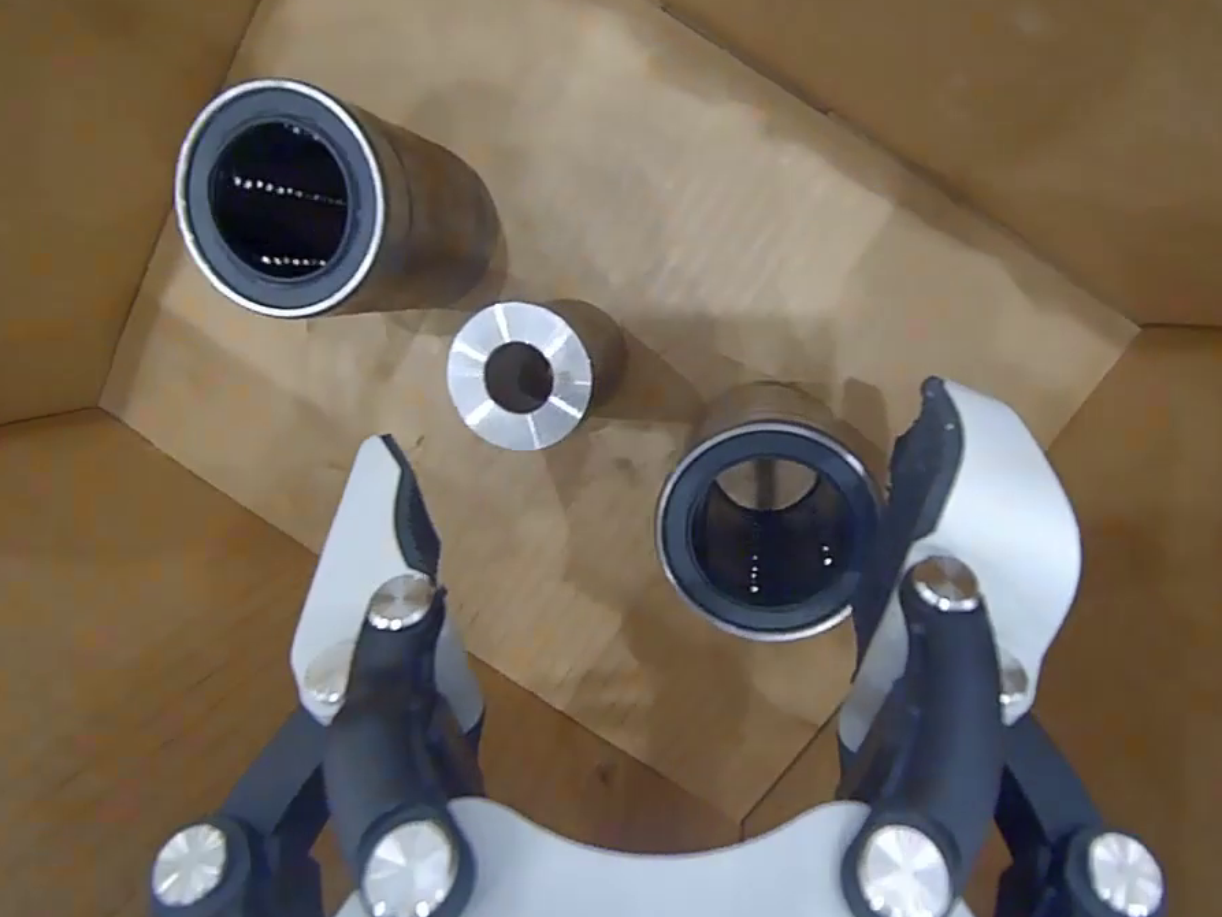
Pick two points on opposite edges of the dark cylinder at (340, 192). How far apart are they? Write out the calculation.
Real span ≈ 4.9 cm
Edge pixels: (282, 317), (376, 117)
Span in pixels = √((376 − 282)² + (317 − 117)²) = 221 px
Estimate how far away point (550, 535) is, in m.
0.224
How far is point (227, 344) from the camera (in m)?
0.221
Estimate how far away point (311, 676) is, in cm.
7.9
